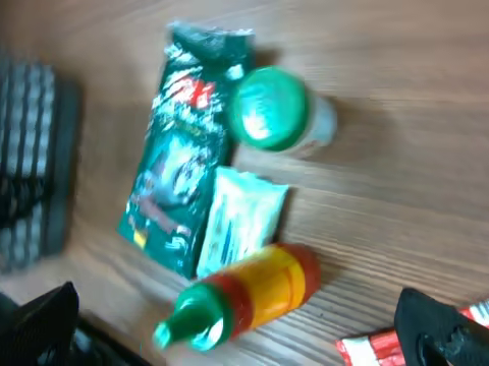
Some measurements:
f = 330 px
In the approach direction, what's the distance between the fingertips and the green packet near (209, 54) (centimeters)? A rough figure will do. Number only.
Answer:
33
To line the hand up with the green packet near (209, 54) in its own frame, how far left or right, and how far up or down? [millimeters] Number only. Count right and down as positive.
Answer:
-33, -47
